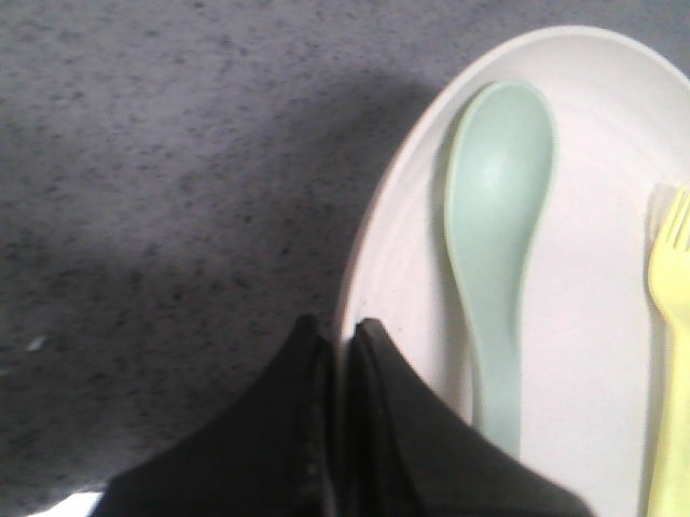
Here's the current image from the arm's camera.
<question>Need depth of the spot at (x=5, y=253) from the camera.
Options: 338 mm | 718 mm | 1525 mm | 159 mm</question>
<answer>159 mm</answer>
<question>Can you tell me whether the spot at (x=2, y=122) or the spot at (x=634, y=178) is closer to the camera?
Options: the spot at (x=634, y=178) | the spot at (x=2, y=122)</question>
<answer>the spot at (x=2, y=122)</answer>
<question>What's the distance to the spot at (x=374, y=310) from the camera position?
Options: 324 mm | 149 mm | 68 mm | 31 mm</question>
<answer>149 mm</answer>
<question>What's the z-distance of the spot at (x=82, y=319) from the camera?
Options: 168 mm | 318 mm</question>
<answer>168 mm</answer>
<question>Where along the depth axis is the spot at (x=110, y=435), counting from the camera?
Options: 166 mm | 87 mm</question>
<answer>166 mm</answer>
<question>Tell me the distance from the viewpoint to the spot at (x=419, y=346).
Options: 327 mm | 160 mm</question>
<answer>160 mm</answer>
